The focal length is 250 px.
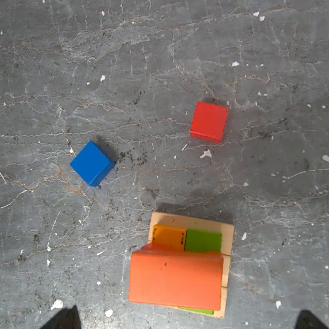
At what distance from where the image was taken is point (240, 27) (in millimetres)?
254

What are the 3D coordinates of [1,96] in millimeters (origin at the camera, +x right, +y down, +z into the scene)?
(-175, -67, 291)

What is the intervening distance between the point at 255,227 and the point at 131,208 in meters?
0.119

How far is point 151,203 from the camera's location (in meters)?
0.241

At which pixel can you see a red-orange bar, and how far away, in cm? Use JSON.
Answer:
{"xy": [176, 279], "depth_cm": 15.4}

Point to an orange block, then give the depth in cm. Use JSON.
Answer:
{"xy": [170, 237], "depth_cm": 20.4}

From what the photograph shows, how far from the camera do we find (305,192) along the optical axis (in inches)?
8.50

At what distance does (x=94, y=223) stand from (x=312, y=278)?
207 millimetres

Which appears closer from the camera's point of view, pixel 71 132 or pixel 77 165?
pixel 77 165

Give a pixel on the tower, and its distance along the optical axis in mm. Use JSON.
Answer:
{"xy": [226, 226], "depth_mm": 211}

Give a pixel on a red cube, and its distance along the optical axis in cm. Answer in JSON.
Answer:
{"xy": [209, 122], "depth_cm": 22.8}

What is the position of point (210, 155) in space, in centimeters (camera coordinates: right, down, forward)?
(4.5, -0.8, 23.8)

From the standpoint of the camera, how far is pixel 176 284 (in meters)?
0.154

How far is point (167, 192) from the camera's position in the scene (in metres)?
0.240

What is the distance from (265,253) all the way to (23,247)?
0.772ft

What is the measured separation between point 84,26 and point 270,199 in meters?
0.258

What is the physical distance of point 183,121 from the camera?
0.248 m

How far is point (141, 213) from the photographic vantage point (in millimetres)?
241

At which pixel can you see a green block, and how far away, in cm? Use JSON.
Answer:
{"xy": [203, 240], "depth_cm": 19.8}

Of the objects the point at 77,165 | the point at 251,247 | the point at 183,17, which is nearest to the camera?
the point at 251,247

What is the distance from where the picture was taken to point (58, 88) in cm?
28.0

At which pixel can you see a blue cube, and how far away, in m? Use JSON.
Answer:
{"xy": [92, 163], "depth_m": 0.243}

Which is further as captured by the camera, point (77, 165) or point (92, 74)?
point (92, 74)
